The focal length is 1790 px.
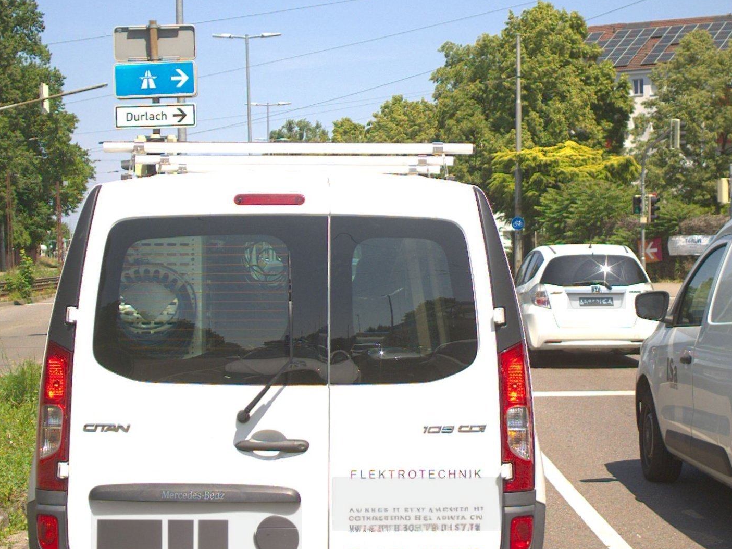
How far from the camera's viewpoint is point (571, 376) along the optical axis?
2015 cm

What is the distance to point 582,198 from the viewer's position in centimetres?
7129

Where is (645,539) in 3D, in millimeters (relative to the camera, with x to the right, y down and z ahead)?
(1458, 1373, 9321)

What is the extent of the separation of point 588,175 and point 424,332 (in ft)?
243

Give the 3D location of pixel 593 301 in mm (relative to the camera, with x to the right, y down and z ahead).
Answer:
(2649, 314, 20798)

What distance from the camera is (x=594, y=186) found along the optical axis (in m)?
72.0

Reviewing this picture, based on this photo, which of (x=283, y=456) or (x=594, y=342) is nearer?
(x=283, y=456)

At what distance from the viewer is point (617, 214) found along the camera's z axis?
6815 cm

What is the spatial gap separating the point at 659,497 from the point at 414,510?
5616 mm

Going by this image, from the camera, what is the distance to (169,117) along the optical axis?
1029 inches

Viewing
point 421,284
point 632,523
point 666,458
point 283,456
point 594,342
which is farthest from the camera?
point 594,342

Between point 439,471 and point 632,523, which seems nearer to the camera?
point 439,471

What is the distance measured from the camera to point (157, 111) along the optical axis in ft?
85.7

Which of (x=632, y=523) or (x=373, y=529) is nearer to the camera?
(x=373, y=529)

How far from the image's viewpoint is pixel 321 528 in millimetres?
5583

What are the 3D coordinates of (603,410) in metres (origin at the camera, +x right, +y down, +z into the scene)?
(2.16, 1.23, 16.25)

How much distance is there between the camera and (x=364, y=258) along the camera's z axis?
570 centimetres

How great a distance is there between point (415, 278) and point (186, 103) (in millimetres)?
20303

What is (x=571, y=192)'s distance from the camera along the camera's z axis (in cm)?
7222

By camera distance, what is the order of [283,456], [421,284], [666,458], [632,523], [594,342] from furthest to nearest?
[594,342] > [666,458] > [632,523] > [421,284] > [283,456]

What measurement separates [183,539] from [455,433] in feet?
3.02

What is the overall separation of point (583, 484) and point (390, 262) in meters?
6.03

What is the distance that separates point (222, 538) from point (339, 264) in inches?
36.7
